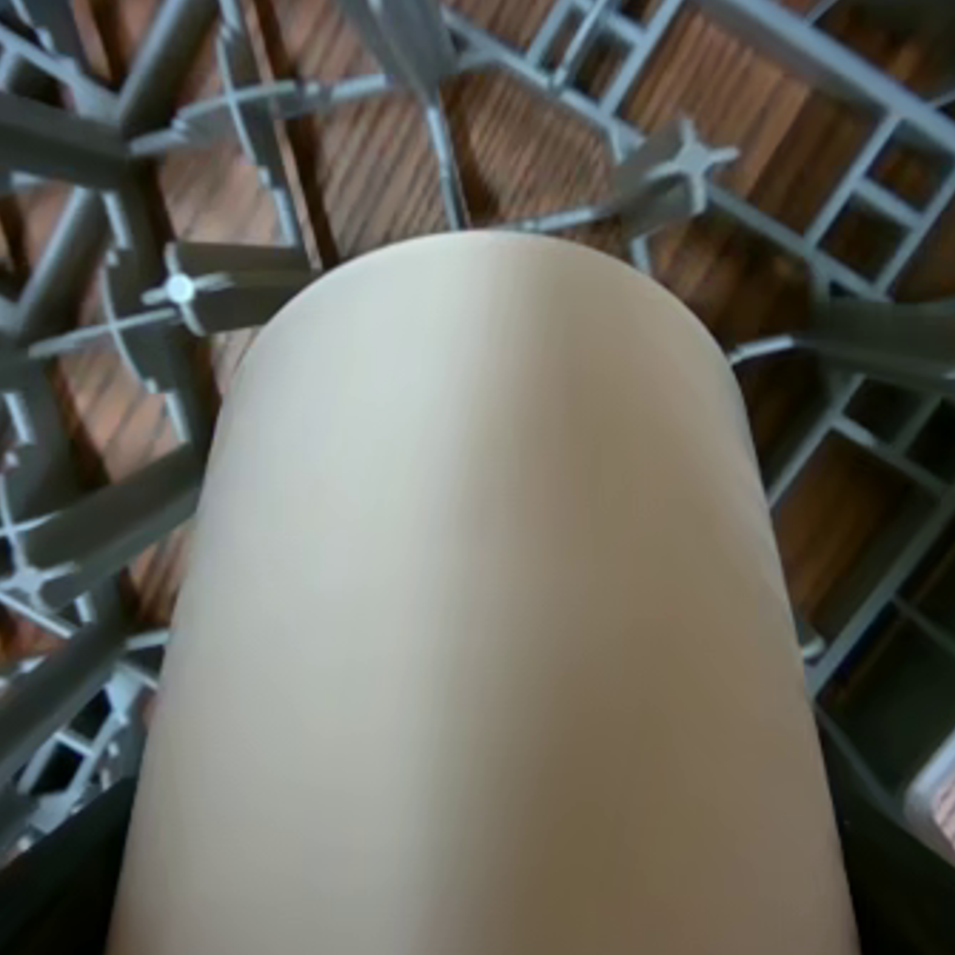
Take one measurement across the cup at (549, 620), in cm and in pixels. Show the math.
Real span ≈ 5.7 cm
Edge pixels: (175, 620), (791, 620)
Span in the image = 791 - 175 = 616 px
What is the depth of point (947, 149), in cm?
20.3
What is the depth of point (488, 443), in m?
0.078
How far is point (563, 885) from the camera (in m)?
0.061
